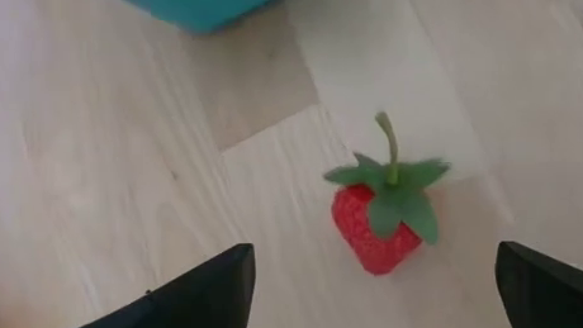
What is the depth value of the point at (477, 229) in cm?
Depth: 13.7 cm.

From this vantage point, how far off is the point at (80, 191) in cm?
Estimated at 19.8 cm.

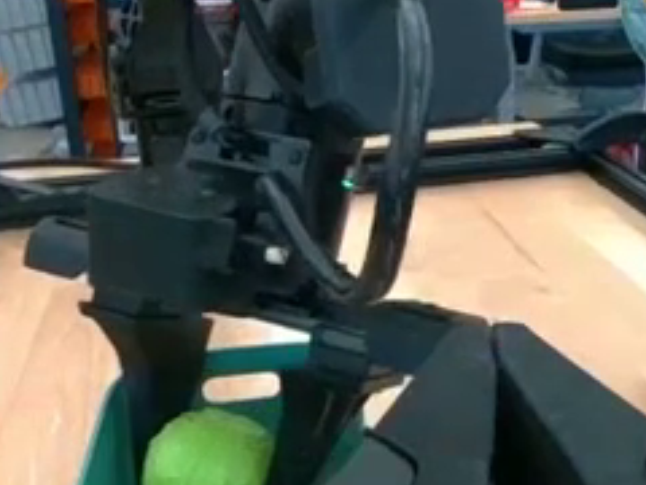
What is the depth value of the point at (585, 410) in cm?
Depth: 7.8 cm.

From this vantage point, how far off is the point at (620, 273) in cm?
Estimated at 56.5 cm.

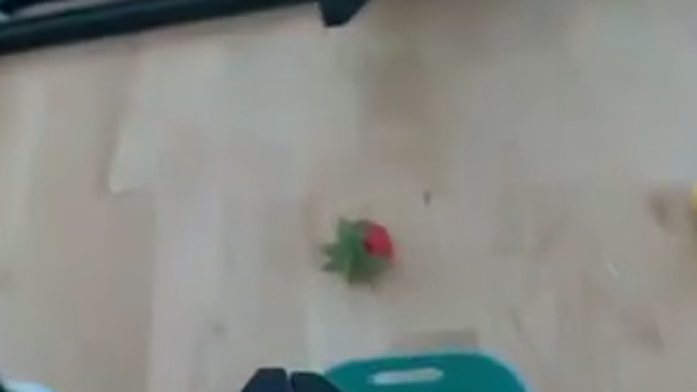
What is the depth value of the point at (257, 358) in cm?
Depth: 42.5 cm.

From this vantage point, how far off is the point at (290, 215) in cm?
Estimated at 47.9 cm.

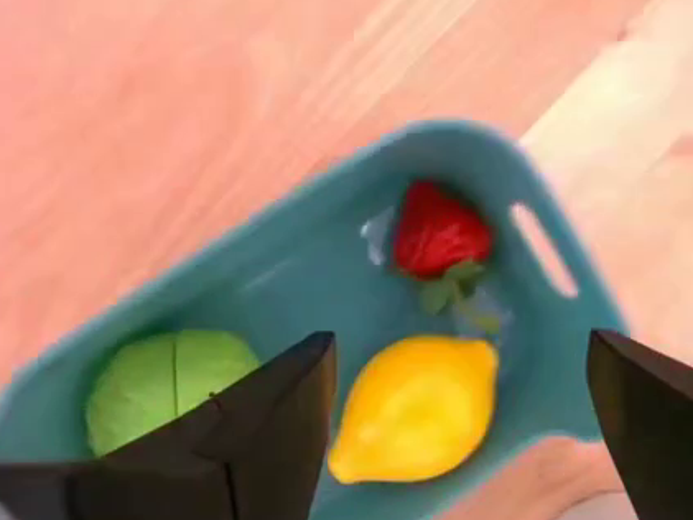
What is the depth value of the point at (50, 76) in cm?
Depth: 18.5 cm.

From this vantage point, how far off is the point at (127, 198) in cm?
Estimated at 18.8 cm.

